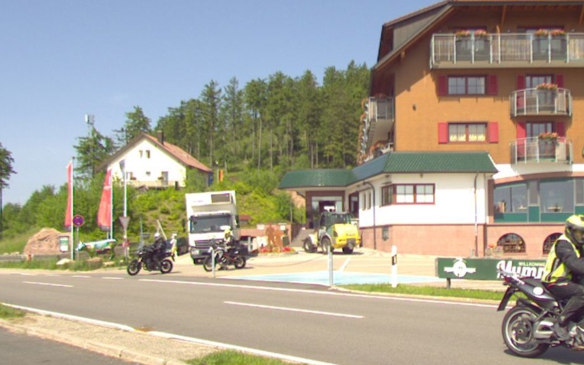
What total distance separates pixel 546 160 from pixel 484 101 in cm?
522

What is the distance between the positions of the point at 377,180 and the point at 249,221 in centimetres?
3343

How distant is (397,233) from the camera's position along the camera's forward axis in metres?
37.6

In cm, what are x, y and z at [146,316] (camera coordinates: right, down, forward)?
(-270, 244, 1208)

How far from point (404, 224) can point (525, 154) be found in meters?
8.35

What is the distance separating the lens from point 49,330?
9673 mm

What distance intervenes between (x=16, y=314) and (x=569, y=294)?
9676mm

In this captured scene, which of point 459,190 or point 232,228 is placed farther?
point 459,190

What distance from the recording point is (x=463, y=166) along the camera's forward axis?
36965mm

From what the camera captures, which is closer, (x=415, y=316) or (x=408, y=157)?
(x=415, y=316)

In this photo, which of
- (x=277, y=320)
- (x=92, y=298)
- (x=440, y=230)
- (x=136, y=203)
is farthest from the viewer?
(x=136, y=203)

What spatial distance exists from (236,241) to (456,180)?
15375 mm

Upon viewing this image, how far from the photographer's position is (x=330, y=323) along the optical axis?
10.4 m

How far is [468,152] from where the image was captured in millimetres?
38787

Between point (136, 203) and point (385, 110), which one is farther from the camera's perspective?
point (136, 203)

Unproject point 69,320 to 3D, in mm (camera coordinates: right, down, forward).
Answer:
(-3884, 2375, 11475)

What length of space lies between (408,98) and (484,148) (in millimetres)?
5555

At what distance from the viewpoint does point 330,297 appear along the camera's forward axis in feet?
52.2

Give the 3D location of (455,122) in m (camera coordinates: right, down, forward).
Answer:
(10.19, -3.59, 39.06)

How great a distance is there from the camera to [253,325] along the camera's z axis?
34.3ft

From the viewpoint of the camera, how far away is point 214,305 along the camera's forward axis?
13.9 metres

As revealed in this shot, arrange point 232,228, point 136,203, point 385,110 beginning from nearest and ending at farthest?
point 232,228 → point 385,110 → point 136,203

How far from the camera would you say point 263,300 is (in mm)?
15051
